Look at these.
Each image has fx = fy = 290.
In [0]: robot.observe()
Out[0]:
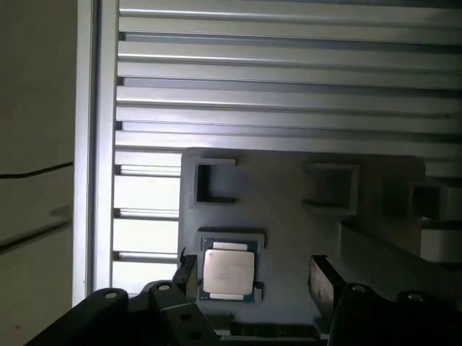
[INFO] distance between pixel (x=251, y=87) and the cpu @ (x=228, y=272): 0.163 m
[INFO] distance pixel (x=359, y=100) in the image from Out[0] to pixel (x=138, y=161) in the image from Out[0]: 0.207 m
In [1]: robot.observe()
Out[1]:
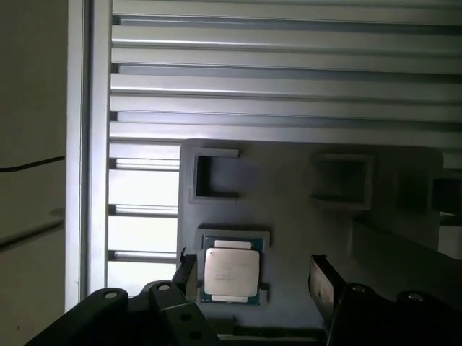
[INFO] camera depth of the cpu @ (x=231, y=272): 0.222 m
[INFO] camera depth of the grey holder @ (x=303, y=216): 0.235 m
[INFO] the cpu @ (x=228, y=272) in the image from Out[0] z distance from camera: 0.239 m
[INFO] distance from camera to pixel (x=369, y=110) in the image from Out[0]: 0.255 m
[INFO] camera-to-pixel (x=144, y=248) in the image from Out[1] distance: 0.244 m
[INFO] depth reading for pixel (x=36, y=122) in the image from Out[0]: 1.075 m
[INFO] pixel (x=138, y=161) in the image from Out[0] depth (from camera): 0.257 m
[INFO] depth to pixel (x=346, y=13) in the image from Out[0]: 0.252 m
